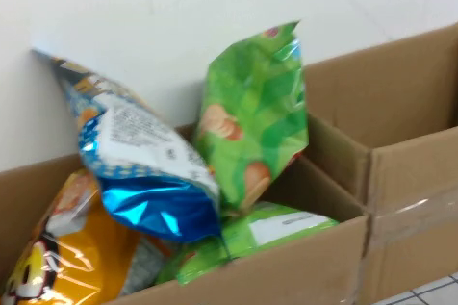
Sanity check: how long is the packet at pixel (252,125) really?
139mm.

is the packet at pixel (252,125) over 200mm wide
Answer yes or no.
No.

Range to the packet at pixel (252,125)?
481mm.

